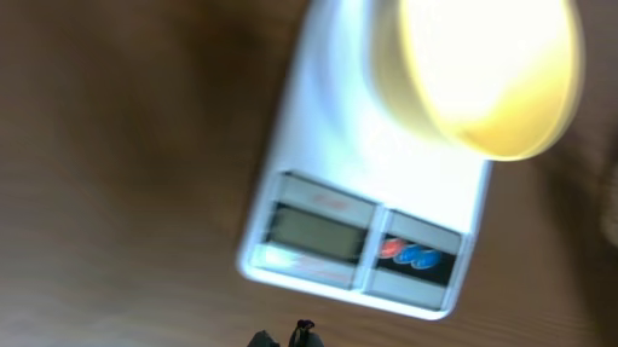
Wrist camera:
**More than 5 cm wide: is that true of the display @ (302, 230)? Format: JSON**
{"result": false}

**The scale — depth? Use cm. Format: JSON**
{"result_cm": 23.4}

